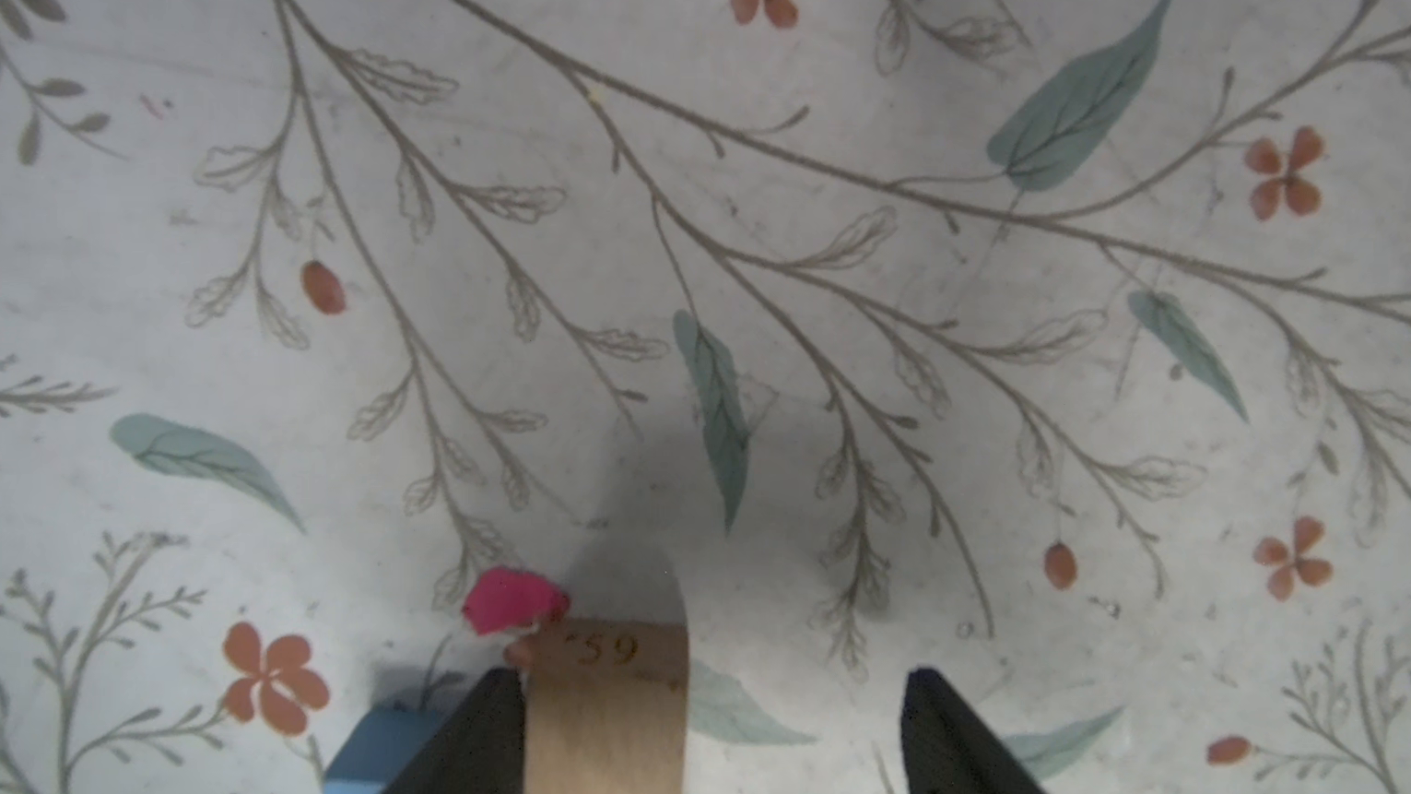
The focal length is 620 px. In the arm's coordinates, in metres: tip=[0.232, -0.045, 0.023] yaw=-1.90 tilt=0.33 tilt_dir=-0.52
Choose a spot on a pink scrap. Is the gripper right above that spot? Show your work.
Pink scrap: pixel (511, 601)
Spot straight below the gripper: (705, 647)
Offset right in the picture ≈ -0.034 m
Offset up in the picture ≈ 0.009 m
Picture right, in the arm's axes = (cos(yaw), sin(yaw)) = (cos(-1.90), sin(-1.90)) = (-0.323, -0.946)
Picture up, in the arm's axes = (-sin(yaw), cos(yaw)) = (0.946, -0.323)
Move = offset right × picture right + offset up × picture up = -0.034 × (-0.323, -0.946) + 0.009 × (0.946, -0.323) = (0.019, 0.029) m
New position = tip + move = (0.232, -0.045) + (0.019, 0.029) = (0.251, -0.016) m
Length of the move = √(0.019² + 0.029²) = 0.035 m
Lined up (within 0.02 m)? 0.035 ≥ 0.02, so no
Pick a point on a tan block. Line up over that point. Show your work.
Tan block: pixel (606, 752)
Spot straight below the gripper: (705, 647)
Offset right in the picture ≈ -0.016 m
Offset up in the picture ≈ -0.006 m
Picture right, in the arm's axes = (cos(yaw), sin(yaw)) = (cos(-1.90), sin(-1.90)) = (-0.323, -0.946)
Picture up, in the arm's axes = (-sin(yaw), cos(yaw)) = (0.946, -0.323)
Move = offset right × picture right + offset up × picture up = -0.016 × (-0.323, -0.946) + (-0.006) × (0.946, -0.323) = (-0.001, 0.017) m
New position = tip + move = (0.232, -0.045) + (-0.001, 0.017) = (0.231, -0.028) m
Length of the move = √((-0.001)² + 0.017²) = 0.017 m
Lined up already (within 0.02 m)? 0.017 < 0.02, so yes
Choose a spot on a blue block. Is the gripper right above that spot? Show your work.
Blue block: pixel (360, 763)
Spot straight below the gripper: (705, 647)
Offset right in the picture ≈ -0.055 m
Offset up in the picture ≈ -0.010 m
Picture right, in the arm's axes = (cos(yaw), sin(yaw)) = (cos(-1.90), sin(-1.90)) = (-0.323, -0.946)
Picture up, in the arm's axes = (-sin(yaw), cos(yaw)) = (0.946, -0.323)
Move = offset right × picture right + offset up × picture up = -0.055 × (-0.323, -0.946) + (-0.010) × (0.946, -0.323) = (0.008, 0.055) m
New position = tip + move = (0.232, -0.045) + (0.008, 0.055) = (0.240, 0.010) m
Length of the move = √(0.008² + 0.055²) = 0.056 m
Lined up (within 0.02 m)? 0.056 ≥ 0.02, so no
